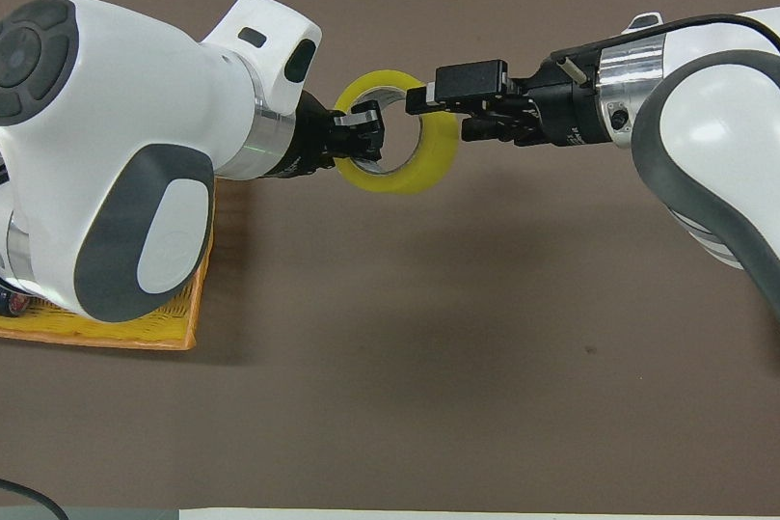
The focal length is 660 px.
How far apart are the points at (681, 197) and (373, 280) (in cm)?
55.8
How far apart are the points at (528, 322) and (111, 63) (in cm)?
61.3
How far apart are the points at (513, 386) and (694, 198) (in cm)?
54.9
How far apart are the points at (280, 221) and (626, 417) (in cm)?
50.6
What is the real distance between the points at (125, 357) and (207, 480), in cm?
18.4
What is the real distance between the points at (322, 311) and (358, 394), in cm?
11.4
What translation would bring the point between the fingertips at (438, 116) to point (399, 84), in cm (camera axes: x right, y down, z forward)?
-3.4, -2.7, -1.0
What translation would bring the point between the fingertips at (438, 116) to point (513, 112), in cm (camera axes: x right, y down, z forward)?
6.5, 0.5, -6.3
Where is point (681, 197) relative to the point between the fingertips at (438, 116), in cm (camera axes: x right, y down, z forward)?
14.2, 7.6, -25.5
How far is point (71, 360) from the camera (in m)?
0.825
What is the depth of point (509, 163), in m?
0.854
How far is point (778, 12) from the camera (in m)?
0.436
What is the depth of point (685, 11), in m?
0.877
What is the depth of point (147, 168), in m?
0.357
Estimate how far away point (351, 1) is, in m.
0.878
